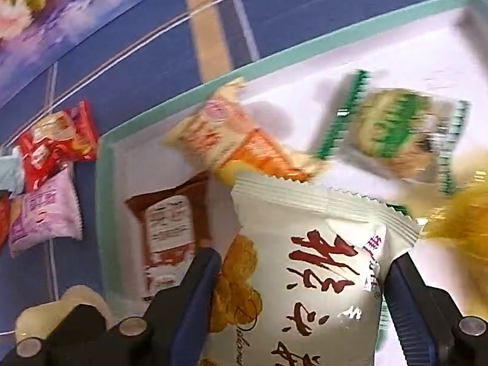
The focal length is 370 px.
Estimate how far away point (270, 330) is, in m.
0.093
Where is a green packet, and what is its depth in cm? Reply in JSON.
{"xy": [399, 133], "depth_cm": 19.4}
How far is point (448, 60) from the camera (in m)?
0.227
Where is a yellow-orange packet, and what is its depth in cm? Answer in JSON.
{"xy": [222, 136], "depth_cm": 21.1}
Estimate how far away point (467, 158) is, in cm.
20.3
